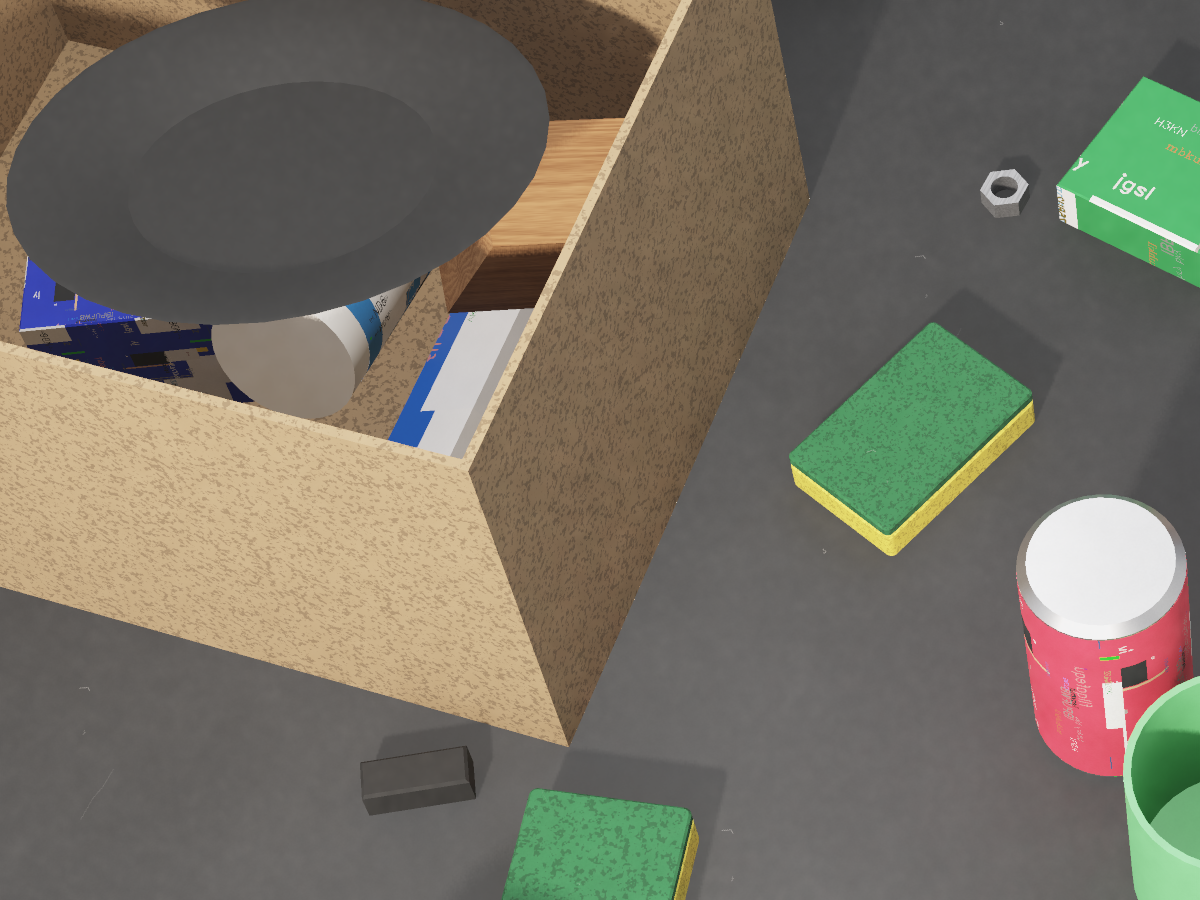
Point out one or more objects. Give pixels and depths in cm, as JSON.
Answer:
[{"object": "block", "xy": [417, 780], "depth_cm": 150.3}, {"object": "plate", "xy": [277, 159], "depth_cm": 151.1}]

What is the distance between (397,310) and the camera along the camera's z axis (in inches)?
58.67

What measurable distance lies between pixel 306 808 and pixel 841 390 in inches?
11.95

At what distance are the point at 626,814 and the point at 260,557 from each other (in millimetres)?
185

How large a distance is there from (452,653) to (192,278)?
0.623ft

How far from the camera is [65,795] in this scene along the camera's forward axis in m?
1.549

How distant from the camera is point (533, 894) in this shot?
145.6cm

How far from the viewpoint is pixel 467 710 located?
60.19 inches

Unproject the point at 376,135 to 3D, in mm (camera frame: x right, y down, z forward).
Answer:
(-95, -134, 1515)

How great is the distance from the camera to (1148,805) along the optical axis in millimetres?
1437

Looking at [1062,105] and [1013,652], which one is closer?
[1013,652]

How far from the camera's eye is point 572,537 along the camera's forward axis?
146.3 cm

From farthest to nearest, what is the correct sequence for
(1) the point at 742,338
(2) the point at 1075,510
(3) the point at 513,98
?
(1) the point at 742,338
(3) the point at 513,98
(2) the point at 1075,510

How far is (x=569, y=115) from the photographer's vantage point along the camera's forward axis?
5.468ft

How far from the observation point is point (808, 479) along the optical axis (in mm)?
1554

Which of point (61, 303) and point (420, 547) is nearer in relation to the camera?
point (420, 547)

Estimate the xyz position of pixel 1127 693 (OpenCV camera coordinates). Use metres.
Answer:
(0.208, 0.096, 1.407)

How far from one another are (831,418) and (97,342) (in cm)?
33.2
